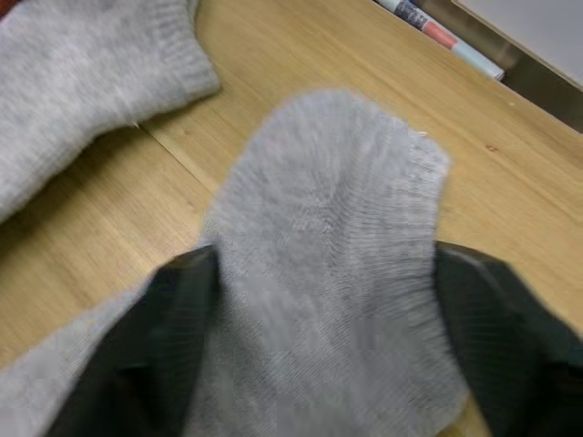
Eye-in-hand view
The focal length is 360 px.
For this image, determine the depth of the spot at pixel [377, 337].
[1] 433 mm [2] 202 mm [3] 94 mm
3
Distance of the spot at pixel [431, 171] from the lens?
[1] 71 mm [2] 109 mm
2
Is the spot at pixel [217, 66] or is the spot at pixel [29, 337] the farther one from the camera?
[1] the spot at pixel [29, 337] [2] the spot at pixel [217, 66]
2
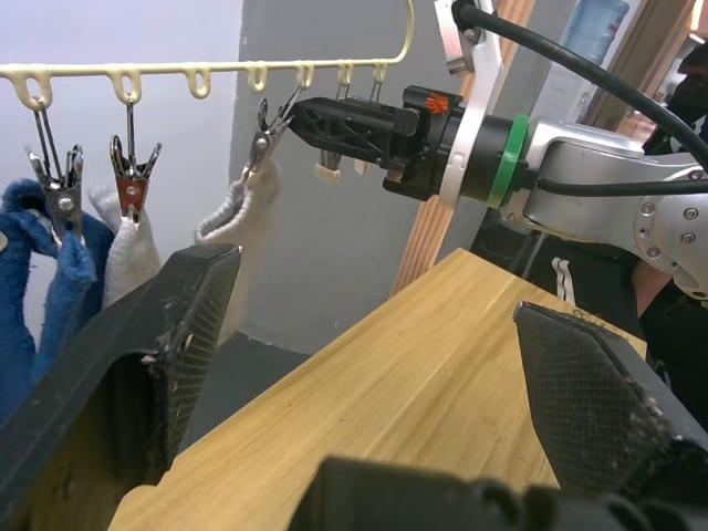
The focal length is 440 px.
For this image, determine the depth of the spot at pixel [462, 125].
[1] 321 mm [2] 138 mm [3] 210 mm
3
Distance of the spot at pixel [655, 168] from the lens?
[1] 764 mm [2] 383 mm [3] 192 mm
3
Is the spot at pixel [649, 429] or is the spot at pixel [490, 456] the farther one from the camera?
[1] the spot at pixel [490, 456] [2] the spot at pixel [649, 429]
1
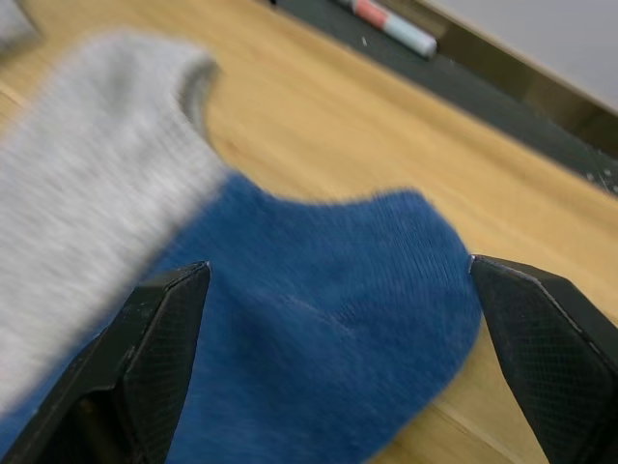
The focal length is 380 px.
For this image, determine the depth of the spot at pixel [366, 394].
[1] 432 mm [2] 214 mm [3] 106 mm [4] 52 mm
3
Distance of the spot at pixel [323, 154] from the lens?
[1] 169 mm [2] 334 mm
1
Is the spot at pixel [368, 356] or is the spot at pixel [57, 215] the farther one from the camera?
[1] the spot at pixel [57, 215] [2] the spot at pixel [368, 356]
1
